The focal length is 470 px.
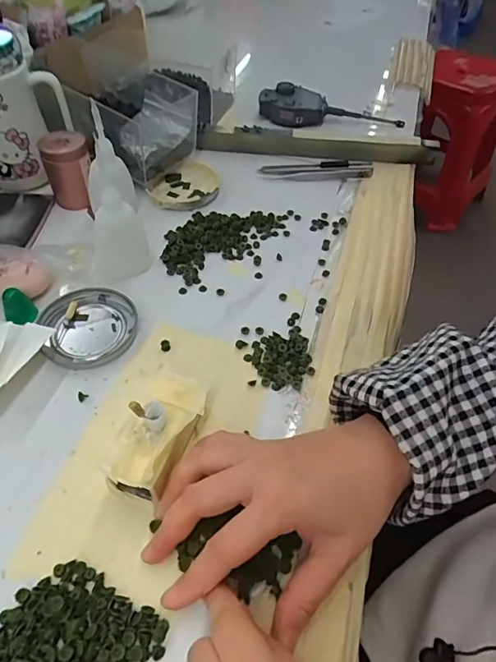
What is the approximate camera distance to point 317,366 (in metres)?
0.365

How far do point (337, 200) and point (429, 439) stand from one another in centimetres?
32.6

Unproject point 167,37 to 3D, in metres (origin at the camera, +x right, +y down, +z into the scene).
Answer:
(-0.161, -0.591, 0.938)

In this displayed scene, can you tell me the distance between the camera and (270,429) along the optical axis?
33.0 cm

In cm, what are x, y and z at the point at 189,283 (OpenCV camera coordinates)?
(-5.3, -4.3, 42.1)

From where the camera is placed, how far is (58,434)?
32.5 cm

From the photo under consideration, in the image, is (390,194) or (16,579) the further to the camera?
(390,194)

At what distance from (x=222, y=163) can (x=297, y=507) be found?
1.353 feet

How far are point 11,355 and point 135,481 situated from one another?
0.481ft

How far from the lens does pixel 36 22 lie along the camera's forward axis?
563 mm

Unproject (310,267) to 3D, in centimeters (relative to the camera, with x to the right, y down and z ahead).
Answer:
(5.9, -6.0, 44.0)

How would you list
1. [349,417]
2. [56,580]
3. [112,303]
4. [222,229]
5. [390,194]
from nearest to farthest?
[56,580] < [349,417] < [112,303] < [222,229] < [390,194]

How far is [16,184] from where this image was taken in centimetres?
49.3

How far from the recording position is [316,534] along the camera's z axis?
25.1 centimetres

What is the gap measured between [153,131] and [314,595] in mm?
472

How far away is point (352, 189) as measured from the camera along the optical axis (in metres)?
0.522

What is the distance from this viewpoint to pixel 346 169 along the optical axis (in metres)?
0.535

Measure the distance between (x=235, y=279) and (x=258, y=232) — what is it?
0.071 metres

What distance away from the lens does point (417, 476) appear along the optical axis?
9.80 inches

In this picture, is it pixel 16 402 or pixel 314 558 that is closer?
pixel 314 558

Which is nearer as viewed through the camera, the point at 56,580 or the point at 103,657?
the point at 103,657

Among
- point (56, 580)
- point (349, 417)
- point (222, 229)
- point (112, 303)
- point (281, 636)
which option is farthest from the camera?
point (222, 229)
